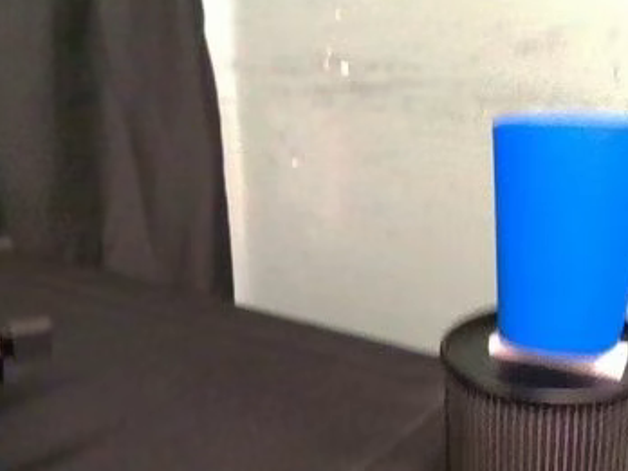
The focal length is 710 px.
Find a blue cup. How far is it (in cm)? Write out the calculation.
Pixel: (578, 177)
Opposite edges: (583, 116), (583, 354)
Size in the image = 354 − 116 = 238 px
True size ≈ 8.2 cm
Depth = focal length × true size ÷ size in the image = 710 × 8.2 ÷ 238 = 24.5 cm
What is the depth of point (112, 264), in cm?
92.6
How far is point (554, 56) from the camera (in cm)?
67.4
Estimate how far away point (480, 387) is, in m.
0.258
